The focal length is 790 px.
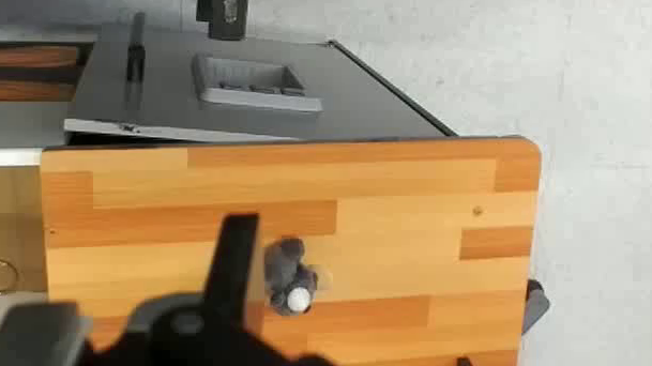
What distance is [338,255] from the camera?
2.132 ft

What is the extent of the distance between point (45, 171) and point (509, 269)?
1.269 feet

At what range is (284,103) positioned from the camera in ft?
2.320

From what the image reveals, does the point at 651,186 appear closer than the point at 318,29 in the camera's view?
No

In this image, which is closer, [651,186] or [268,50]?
[268,50]

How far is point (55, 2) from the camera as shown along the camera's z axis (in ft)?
3.565

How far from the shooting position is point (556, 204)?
131.5 centimetres

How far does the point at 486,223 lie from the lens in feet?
2.177

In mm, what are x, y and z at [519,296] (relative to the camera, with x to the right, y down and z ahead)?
(171, 100, 690)

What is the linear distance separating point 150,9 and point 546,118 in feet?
2.095

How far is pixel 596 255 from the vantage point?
53.63 inches

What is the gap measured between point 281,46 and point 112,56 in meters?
0.255

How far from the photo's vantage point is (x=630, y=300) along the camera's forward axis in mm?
1407

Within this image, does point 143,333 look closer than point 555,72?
Yes

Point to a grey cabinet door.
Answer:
[266,79]

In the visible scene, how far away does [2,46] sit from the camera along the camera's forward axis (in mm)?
1050

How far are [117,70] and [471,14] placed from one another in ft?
1.987

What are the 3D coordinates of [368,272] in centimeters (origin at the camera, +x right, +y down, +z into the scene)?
(3.6, 7.5, 65.9)
